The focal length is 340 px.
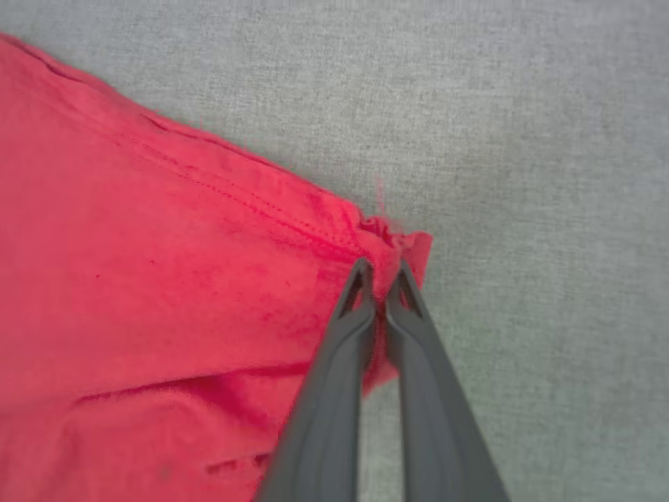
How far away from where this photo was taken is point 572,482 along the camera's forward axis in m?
0.115

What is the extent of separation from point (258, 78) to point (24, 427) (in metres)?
0.178

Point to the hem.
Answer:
[393, 241]

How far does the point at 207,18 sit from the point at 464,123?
0.128 metres

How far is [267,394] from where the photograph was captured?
0.437 ft

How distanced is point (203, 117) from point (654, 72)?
19.2 cm

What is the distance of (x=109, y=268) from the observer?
15.0 centimetres

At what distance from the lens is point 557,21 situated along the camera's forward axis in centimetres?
13.2

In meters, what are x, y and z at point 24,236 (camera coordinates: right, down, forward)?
(-0.135, -0.007, 0.159)

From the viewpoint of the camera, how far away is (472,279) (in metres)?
0.126

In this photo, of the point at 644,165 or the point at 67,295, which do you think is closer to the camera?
the point at 644,165

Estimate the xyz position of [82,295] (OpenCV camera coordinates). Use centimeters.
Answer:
(-10.4, 1.8, 15.1)

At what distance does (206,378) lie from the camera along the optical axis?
139mm

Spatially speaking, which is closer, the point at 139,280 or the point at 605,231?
the point at 605,231

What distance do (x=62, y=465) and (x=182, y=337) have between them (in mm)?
75

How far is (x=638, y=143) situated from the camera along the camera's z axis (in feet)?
0.391

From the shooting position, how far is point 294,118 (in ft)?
0.477
